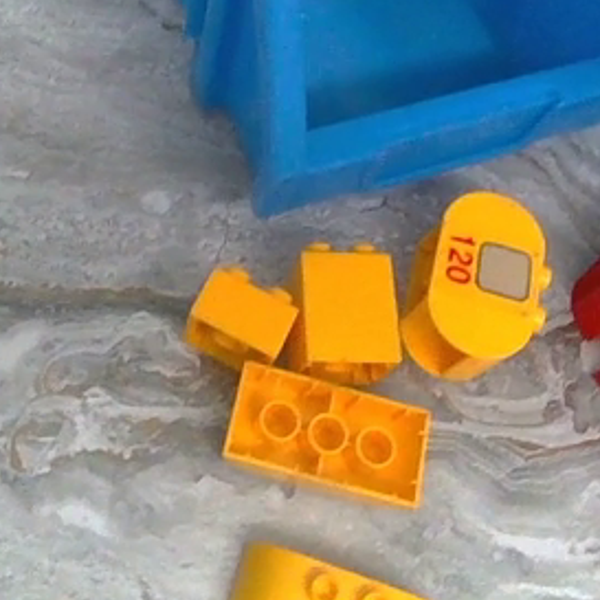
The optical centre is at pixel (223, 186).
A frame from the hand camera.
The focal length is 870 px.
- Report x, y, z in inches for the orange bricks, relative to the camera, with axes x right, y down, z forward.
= (1.3, 3.2, 11.3)
